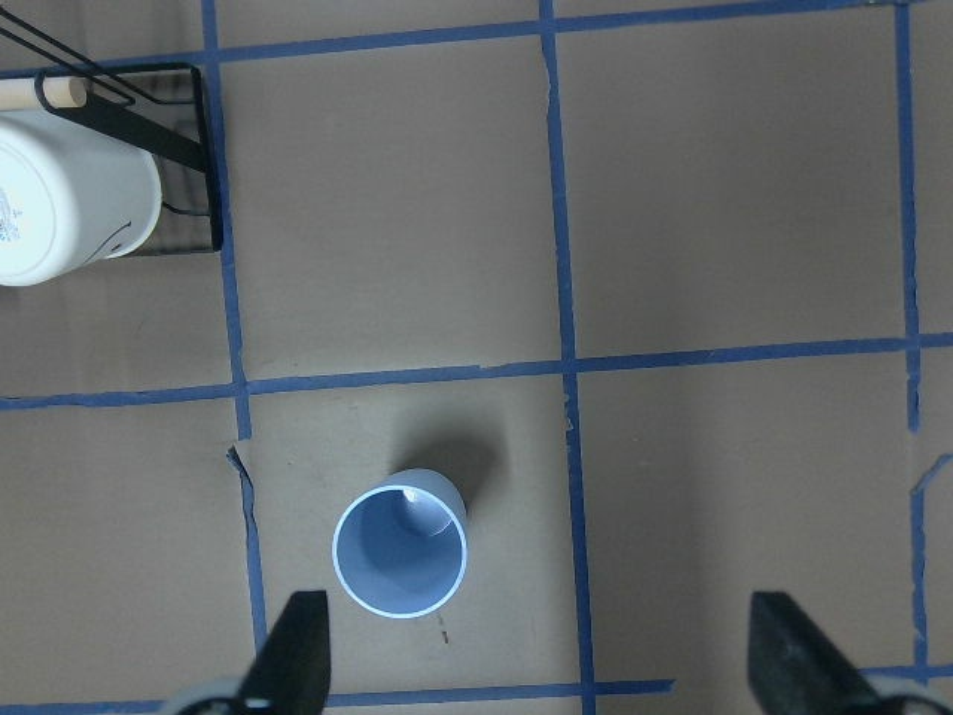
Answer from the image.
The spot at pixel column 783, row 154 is 0.0 cm above the table.
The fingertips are 33.9 cm off the table.
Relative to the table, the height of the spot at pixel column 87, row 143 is 13.5 cm.
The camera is 49.6 cm above the table.
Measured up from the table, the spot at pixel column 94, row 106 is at 15.3 cm.
